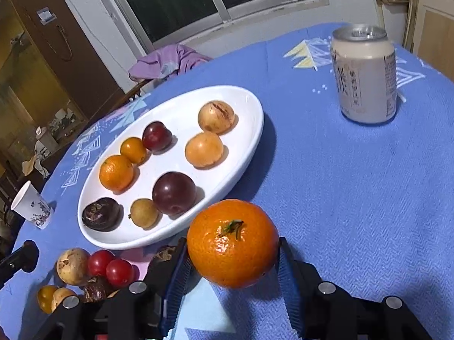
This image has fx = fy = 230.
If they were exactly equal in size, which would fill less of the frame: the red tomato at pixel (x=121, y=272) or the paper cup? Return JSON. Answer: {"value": "the paper cup"}
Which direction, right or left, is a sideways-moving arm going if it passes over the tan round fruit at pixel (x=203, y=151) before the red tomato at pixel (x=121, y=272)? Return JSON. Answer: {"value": "left"}
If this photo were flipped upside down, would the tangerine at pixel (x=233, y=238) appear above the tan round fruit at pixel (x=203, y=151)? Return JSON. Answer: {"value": "yes"}
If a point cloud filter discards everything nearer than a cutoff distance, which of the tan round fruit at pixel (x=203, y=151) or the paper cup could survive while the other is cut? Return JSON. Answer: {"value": "the paper cup"}
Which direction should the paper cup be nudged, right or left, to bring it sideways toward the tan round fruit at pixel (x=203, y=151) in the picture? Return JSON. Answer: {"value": "right"}
